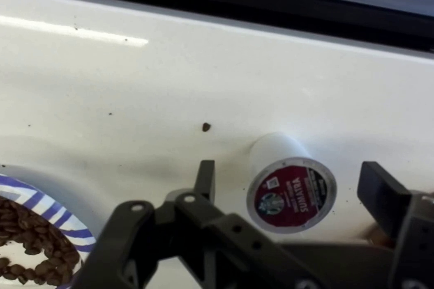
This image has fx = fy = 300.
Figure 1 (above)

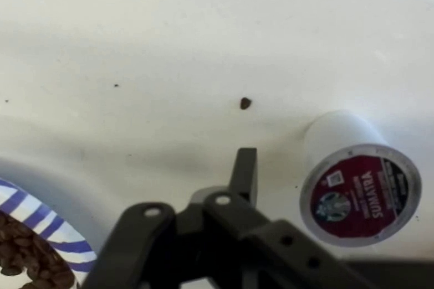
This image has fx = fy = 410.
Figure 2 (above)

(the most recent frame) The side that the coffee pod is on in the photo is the right.
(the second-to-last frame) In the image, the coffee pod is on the right.
